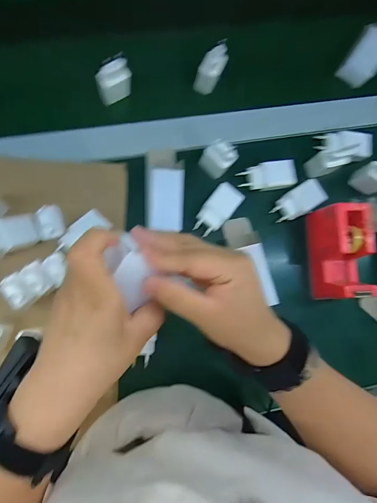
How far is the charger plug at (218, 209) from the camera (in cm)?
47.5
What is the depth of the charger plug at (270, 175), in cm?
48.9
